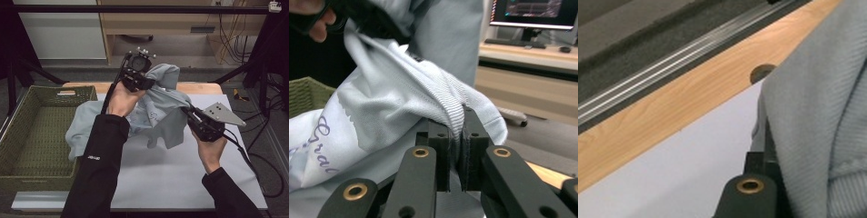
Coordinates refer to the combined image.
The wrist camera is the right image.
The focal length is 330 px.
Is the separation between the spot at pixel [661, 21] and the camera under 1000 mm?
Nope
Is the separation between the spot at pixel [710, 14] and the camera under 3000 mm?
Yep
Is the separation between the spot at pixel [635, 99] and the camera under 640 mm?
Nope
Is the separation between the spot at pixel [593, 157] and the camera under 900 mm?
Yep
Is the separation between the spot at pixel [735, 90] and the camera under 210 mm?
Nope
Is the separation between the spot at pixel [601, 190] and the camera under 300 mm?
Nope
